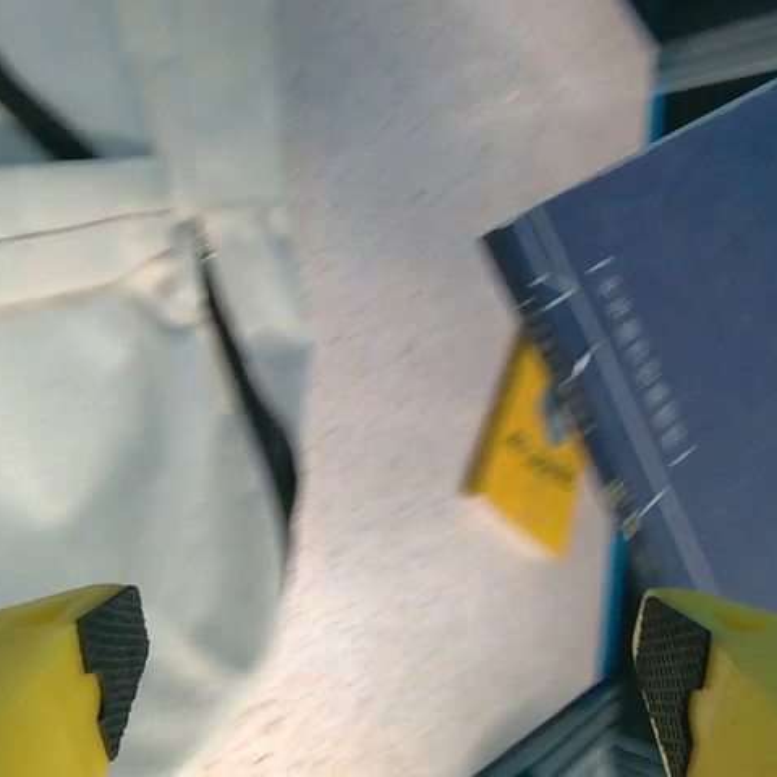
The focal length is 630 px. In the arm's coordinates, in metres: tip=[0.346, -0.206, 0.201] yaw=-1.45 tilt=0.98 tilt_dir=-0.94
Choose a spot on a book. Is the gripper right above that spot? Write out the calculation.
Book: pixel (706, 284)
Going straight down, the gripper lands at: (2, 487)
Error right in the picture ≈ 0.092 m
Error up in the picture ≈ 0.055 m
Picture right, in the arm's axes = (cos(yaw), sin(yaw)) = (cos(-1.45), sin(-1.45)) = (0.121, -0.993)
Picture up, in the arm's axes = (-sin(yaw), cos(yaw)) = (0.993, 0.121)
Move = error right × picture right + error up × picture up = 0.092 × (0.121, -0.993) + 0.055 × (0.993, 0.121) = (0.066, -0.085) m
Target = tip + move = (0.346, -0.206) + (0.066, -0.085) = (0.412, -0.291) m
Distance to move = √(0.066² + (-0.085)²) = 0.108 m
Lined up (within 0.02 m)? 0.108 ≥ 0.02, so no
